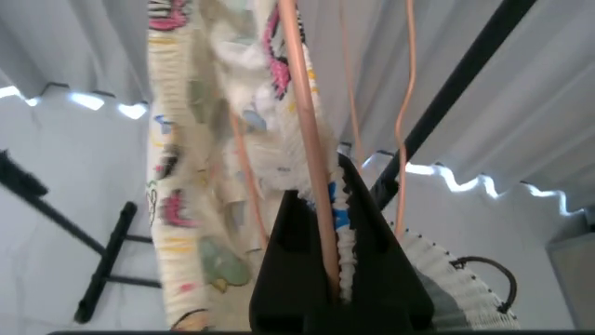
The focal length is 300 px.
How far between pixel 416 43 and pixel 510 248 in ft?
3.300

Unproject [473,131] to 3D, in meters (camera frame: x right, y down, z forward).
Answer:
(0.720, -0.145, 1.217)

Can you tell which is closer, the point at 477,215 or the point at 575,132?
the point at 575,132

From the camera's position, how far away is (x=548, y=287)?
1254mm

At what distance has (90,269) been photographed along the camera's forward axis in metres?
1.034

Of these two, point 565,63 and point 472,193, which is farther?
point 472,193

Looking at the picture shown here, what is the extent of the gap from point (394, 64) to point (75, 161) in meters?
1.302

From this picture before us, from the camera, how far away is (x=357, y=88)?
1175 mm

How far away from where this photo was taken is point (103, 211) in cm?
114.8

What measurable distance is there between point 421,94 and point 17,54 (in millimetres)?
1636

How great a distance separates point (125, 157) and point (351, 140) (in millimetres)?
978

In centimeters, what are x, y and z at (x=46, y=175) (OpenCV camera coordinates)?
(-99.1, 3.1, 119.0)

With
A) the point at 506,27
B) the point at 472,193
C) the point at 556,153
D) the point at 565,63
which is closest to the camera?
the point at 506,27

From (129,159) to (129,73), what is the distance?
366 mm

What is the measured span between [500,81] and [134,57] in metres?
1.353

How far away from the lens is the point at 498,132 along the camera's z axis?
1158 mm

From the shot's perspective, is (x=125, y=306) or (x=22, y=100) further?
(x=22, y=100)

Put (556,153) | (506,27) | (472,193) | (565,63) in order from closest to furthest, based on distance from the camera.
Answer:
(506,27)
(565,63)
(556,153)
(472,193)

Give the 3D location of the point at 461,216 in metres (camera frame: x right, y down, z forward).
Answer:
(0.743, 0.218, 1.347)

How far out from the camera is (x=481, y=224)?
1.342 metres

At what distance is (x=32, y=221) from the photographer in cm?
109.6

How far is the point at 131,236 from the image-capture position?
111.1cm

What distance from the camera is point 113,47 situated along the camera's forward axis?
118.3 cm
